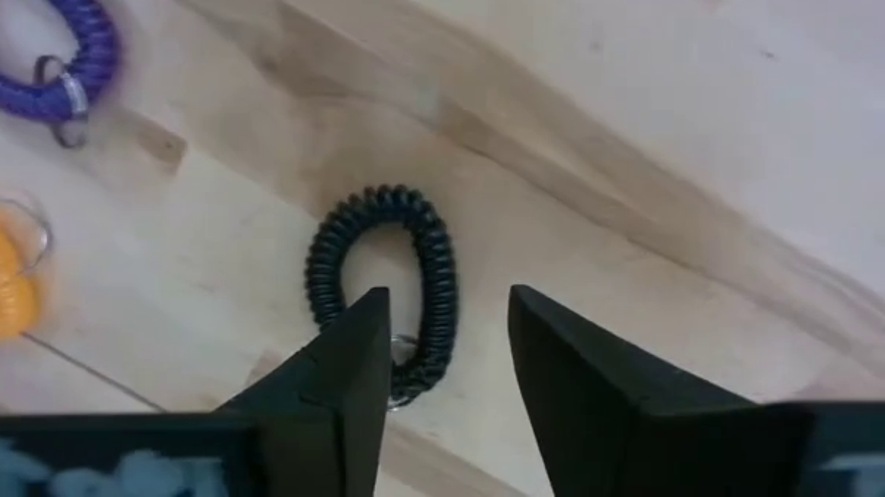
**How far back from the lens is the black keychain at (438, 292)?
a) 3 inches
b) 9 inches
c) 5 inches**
c) 5 inches

